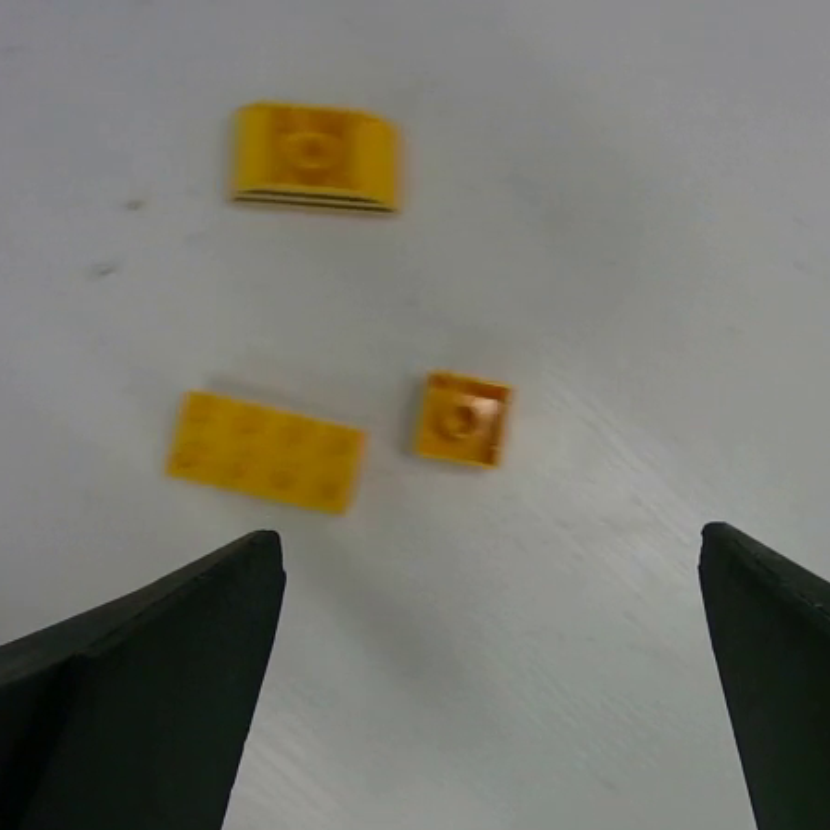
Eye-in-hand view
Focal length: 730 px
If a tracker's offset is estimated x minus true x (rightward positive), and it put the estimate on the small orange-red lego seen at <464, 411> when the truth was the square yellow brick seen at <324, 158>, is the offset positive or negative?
positive
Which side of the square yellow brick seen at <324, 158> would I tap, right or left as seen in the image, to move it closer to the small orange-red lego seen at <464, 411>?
left
